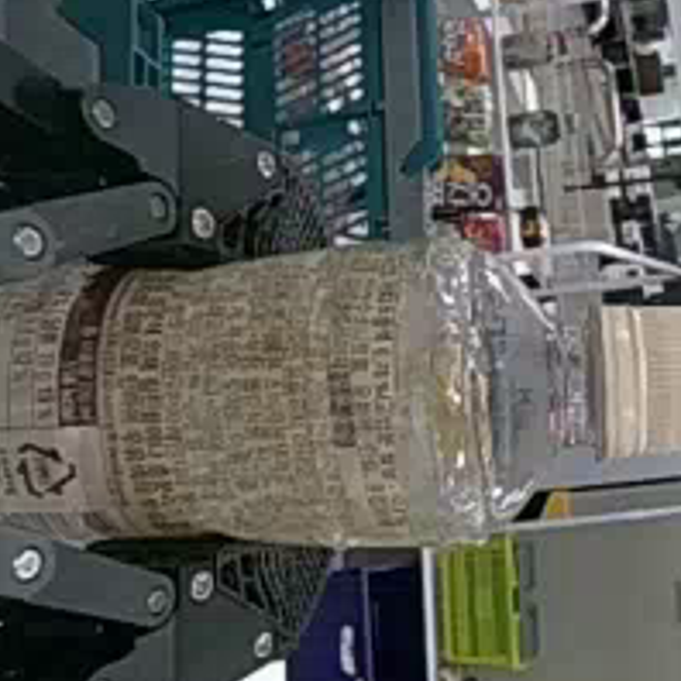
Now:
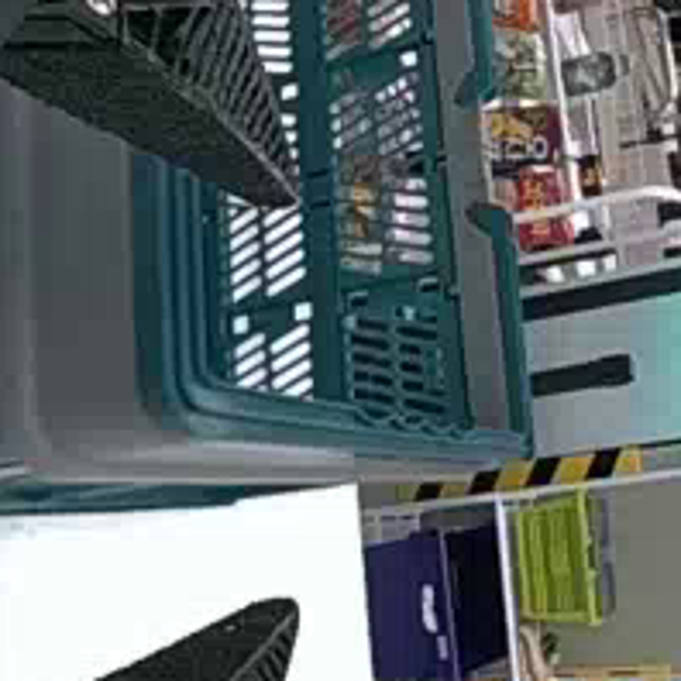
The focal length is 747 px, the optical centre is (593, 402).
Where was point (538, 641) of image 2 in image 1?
out of view
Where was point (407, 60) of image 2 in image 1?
[355, 128]
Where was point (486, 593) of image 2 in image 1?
[408, 634]
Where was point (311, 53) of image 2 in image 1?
[261, 111]
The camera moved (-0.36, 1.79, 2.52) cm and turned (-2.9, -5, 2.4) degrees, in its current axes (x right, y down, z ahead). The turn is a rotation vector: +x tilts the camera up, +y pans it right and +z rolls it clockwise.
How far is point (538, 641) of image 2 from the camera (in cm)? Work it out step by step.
Same point in image 1: out of view, so can't triangulate
Depth by eye ≈ 200.5 cm
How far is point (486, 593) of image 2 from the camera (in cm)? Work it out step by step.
Same point in image 1: (408, 634)
Lens distortion: small
Corrected for the turn = (408, 634) rotated by (2.9, 5, -2.4) degrees = (487, 596)
Shift in y = 596 − 593 = 3 px, too small to triangulate
Depth by eye ≈ 206.8 cm
